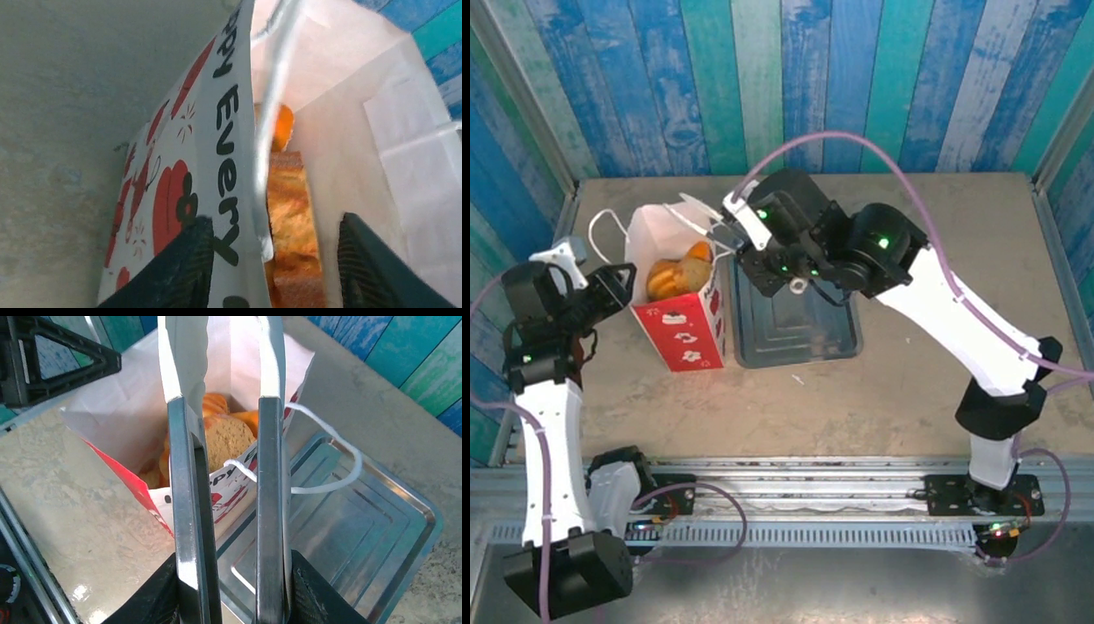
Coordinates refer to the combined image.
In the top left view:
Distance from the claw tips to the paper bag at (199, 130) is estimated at 6.9 centimeters.
